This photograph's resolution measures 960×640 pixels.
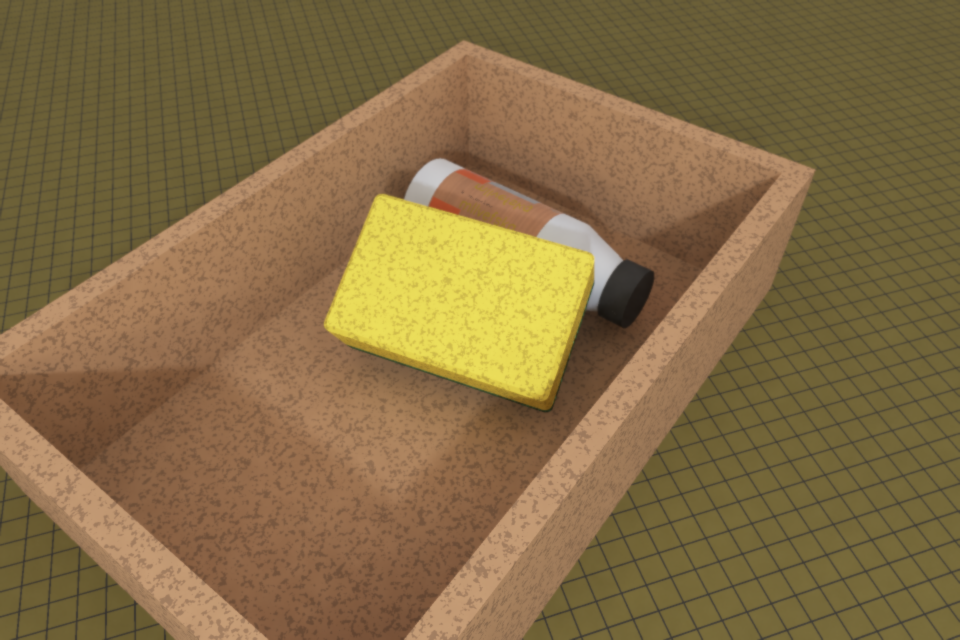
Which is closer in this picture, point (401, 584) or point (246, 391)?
point (401, 584)

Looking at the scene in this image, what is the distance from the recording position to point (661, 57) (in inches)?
22.04

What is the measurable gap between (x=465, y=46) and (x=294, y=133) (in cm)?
13.9

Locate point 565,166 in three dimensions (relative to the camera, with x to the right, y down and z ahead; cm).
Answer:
(4.7, -8.4, 42.0)

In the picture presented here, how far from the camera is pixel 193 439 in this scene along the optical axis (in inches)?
13.12

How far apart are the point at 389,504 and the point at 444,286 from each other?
0.304ft

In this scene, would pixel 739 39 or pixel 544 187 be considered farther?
pixel 739 39

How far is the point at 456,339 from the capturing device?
0.317 meters

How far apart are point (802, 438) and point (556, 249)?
0.448ft

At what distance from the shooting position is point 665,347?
0.272 m

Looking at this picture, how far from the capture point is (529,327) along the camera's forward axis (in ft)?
1.029

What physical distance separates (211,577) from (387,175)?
215mm

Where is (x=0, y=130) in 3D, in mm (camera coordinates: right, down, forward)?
(-314, -124, 502)

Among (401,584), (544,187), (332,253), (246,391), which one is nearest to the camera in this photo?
(401,584)

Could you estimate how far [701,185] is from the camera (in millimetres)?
372

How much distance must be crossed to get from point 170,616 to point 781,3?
0.619 m

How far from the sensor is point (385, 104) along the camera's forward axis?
0.381 m

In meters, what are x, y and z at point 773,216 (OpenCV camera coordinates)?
(0.123, -0.043, 0.321)

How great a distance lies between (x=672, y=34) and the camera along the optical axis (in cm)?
58.3

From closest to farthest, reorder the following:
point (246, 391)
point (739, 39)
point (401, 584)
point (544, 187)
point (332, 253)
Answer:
point (401, 584) < point (246, 391) < point (332, 253) < point (544, 187) < point (739, 39)

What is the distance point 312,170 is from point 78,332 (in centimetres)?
12.4

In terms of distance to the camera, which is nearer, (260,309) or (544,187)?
(260,309)

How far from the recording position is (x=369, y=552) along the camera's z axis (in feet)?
0.975
